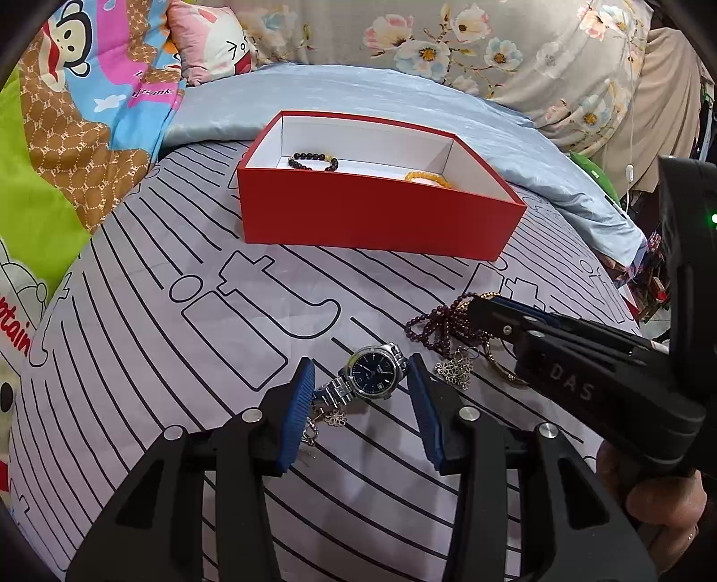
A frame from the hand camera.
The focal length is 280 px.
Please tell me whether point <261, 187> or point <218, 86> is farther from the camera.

point <218, 86>

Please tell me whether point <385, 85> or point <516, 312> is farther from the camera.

point <385, 85>

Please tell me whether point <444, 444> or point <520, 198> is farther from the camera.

point <520, 198>

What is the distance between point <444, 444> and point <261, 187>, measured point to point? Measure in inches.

7 in

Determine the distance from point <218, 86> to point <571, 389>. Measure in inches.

33 in

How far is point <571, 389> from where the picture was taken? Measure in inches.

3 in

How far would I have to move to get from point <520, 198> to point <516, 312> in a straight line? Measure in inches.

5 in

